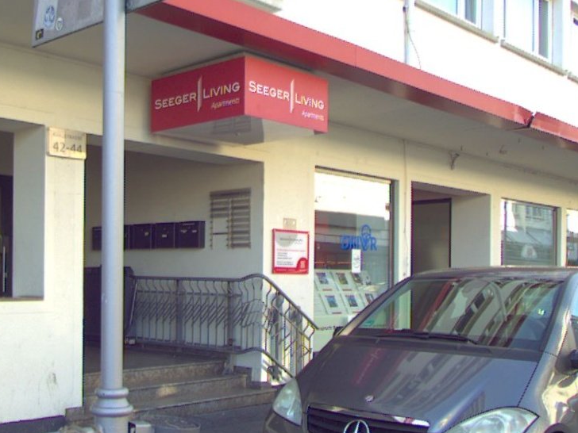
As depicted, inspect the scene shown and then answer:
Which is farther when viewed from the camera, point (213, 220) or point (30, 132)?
point (213, 220)

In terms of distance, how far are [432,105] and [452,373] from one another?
5537mm

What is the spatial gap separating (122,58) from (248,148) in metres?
6.14

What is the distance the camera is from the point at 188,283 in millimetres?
9844

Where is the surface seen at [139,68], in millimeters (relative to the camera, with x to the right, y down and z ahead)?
(-526, -499, 2748)

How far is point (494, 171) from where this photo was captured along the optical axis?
14.0 metres

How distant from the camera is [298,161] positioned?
383 inches

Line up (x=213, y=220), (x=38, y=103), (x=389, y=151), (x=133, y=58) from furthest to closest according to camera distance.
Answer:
(x=389, y=151) → (x=213, y=220) → (x=38, y=103) → (x=133, y=58)

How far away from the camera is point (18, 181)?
701 cm

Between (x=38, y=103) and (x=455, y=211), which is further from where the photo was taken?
(x=455, y=211)

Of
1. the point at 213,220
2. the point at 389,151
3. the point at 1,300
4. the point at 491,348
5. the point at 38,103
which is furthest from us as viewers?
the point at 389,151

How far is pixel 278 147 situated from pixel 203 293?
194 centimetres

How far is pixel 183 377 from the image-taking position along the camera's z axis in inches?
332

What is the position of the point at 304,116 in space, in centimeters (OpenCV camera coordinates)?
(12, -89, 750)

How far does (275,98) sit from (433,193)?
26.1 feet

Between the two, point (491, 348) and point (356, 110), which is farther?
point (356, 110)

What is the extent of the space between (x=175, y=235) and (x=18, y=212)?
3011 mm

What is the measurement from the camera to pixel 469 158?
43.5 ft

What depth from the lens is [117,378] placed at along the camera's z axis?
7907 millimetres

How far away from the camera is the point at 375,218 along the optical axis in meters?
11.8

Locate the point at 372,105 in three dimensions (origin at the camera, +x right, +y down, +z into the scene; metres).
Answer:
(0.94, -1.25, 9.74)

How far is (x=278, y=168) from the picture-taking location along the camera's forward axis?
30.8 feet

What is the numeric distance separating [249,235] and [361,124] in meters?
2.48
